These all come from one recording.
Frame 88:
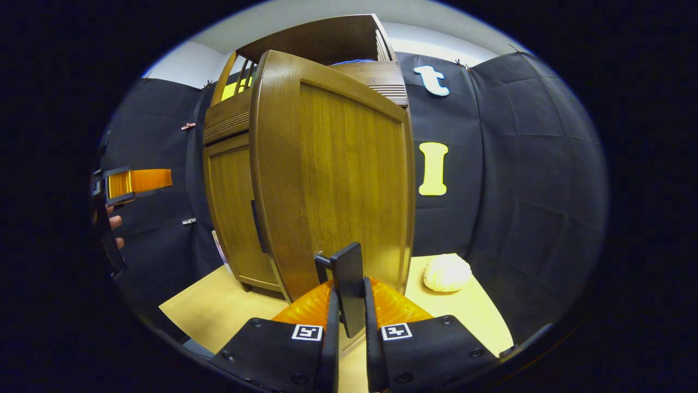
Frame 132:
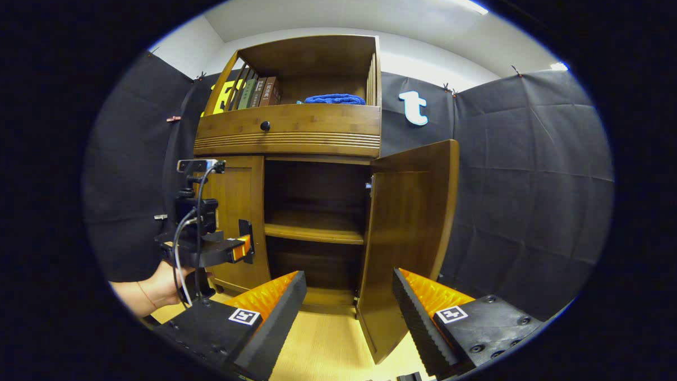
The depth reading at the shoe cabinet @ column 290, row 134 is 41 cm.
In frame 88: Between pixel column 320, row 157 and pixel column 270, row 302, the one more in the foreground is pixel column 320, row 157.
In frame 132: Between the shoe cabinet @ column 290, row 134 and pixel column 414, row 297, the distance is 43 cm.
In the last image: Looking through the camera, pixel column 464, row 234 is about 83 cm away.
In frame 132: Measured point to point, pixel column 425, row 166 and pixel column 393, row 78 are 114 cm apart.
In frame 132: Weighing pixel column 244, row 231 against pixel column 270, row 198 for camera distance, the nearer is pixel column 244, row 231.
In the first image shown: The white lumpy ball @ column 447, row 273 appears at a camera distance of 48 cm.
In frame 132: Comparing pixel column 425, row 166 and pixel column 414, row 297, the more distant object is pixel column 425, row 166.
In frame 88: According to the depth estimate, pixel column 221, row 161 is 36 cm from the camera.
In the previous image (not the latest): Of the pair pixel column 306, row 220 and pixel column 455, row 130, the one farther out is pixel column 455, row 130.
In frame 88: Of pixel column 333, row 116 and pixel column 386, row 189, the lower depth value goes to pixel column 333, row 116.
